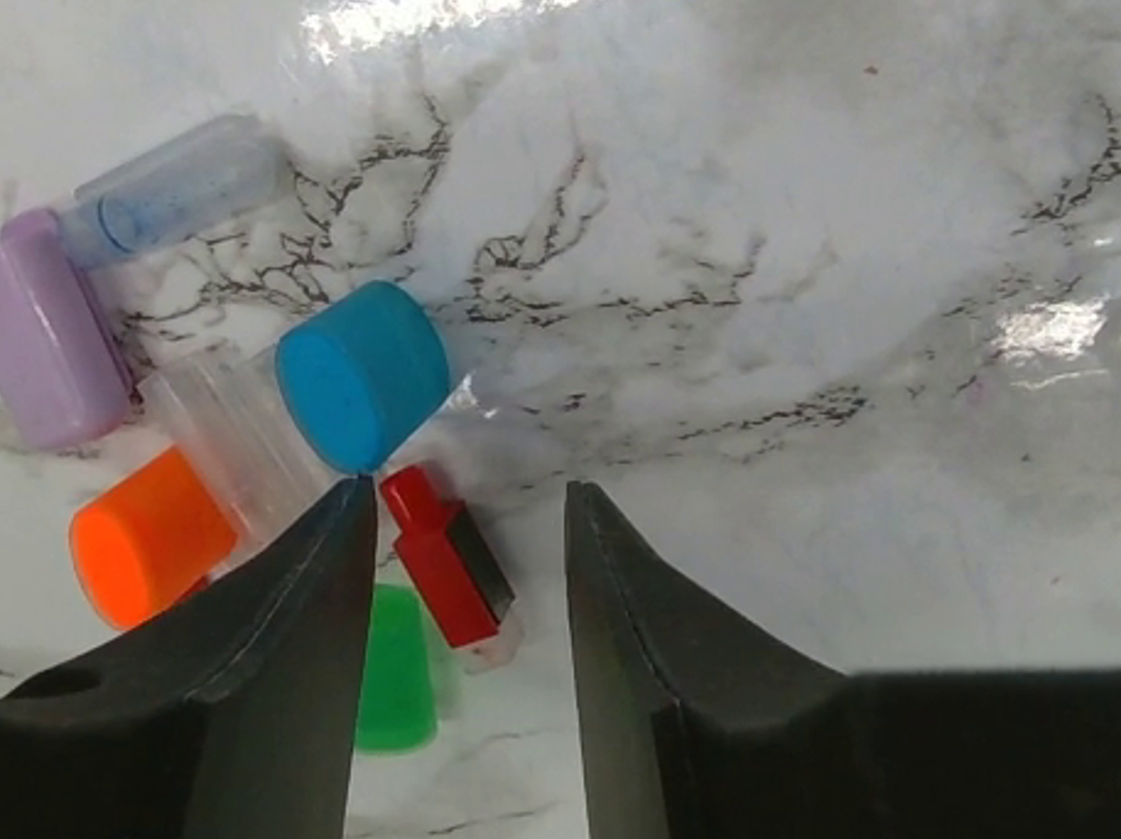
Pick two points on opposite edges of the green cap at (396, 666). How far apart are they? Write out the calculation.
Actual size ≈ 3.3 cm
Edges: (396, 587), (396, 751)
Size in pixels = 751 - 587 = 164 px
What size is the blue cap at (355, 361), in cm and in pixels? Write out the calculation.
Actual size ≈ 2.4 cm
Edges: (322, 312), (407, 438)
Size in pixels = √((407 - 322)² + (438 - 312)²) = 152 px
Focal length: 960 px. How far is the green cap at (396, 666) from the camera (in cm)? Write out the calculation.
Distance from the camera = focal length × actual size / size in pixels = 960 × 3.3 / 164 = 19.3 cm
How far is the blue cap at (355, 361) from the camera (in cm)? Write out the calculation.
Distance from the camera = focal length × actual size / size in pixels = 960 × 2.4 / 152 = 15.2 cm
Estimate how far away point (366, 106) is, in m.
0.164
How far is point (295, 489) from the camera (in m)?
0.191
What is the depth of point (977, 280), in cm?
14.9
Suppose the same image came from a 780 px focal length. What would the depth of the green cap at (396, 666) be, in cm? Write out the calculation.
Distance from the camera = focal length × actual size / size in pixels = 780 × 3.3 / 164 = 15.7 cm
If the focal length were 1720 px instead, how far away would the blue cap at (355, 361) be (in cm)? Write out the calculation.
Distance from the camera = focal length × actual size / size in pixels = 1720 × 2.4 / 152 = 27.2 cm
